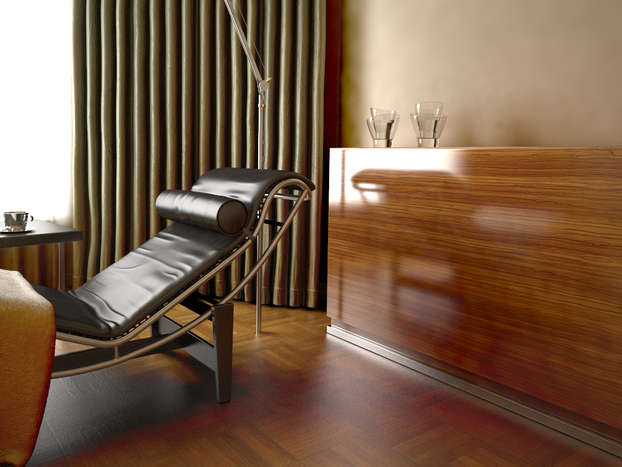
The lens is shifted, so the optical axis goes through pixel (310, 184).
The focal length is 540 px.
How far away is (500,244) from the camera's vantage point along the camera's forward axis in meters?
1.83

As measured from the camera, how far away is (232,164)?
10.2 ft

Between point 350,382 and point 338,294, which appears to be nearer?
point 350,382

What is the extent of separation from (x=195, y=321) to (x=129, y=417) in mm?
362

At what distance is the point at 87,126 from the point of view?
124 inches

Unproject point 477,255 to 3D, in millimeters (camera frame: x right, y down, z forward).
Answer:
(593, 251, 1908)

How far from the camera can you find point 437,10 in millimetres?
2580

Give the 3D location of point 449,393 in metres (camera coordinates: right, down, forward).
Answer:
(0.50, 0.76, 1.95)

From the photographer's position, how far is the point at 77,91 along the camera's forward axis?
314 centimetres

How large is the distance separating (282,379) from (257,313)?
56 centimetres

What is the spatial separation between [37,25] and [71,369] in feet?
7.54

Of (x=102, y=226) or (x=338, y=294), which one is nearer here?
(x=338, y=294)

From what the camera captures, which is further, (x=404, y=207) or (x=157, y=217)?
(x=157, y=217)

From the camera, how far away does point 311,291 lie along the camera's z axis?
2.97m

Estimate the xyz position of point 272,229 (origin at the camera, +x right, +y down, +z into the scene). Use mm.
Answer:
(-218, 251, 3037)

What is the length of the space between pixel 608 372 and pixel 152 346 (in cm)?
138

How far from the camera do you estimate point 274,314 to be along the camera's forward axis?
9.54 ft

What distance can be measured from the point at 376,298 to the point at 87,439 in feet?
4.00

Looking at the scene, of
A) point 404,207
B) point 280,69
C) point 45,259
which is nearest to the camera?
point 404,207

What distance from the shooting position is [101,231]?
3216 millimetres

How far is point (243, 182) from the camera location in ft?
6.76

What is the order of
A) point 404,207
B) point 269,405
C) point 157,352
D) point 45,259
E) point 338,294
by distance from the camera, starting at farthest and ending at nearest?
point 45,259
point 338,294
point 404,207
point 157,352
point 269,405

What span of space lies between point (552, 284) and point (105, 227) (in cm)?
243
